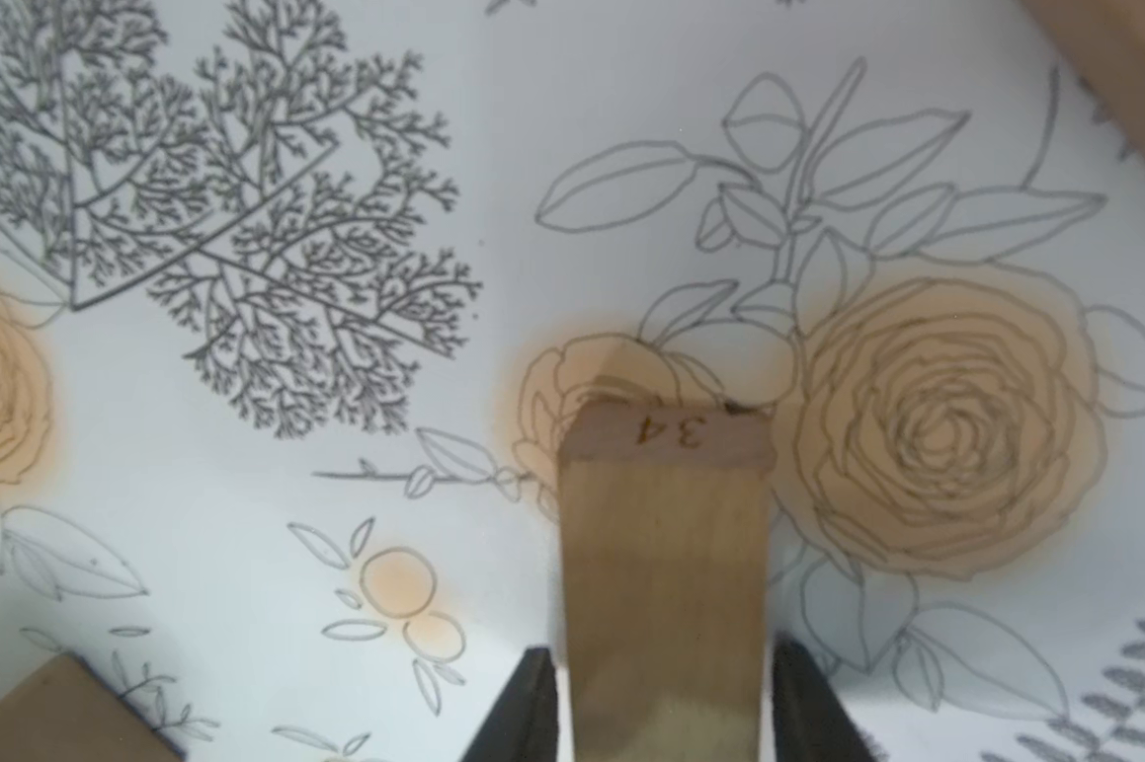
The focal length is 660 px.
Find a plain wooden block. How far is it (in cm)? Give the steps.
Pixel: (662, 474)
Opposite edges: (567, 646), (764, 652)
Size in pixels = √((764 − 567)² + (652 − 646)²) = 197 px
Real size ≈ 2.4 cm
Distance from the camera = focal length × real size ÷ size in pixels = 660 × 2.4 ÷ 197 = 8.0 cm
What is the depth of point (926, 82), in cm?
7.4
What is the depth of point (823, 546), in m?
0.091
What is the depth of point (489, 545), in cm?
9.9
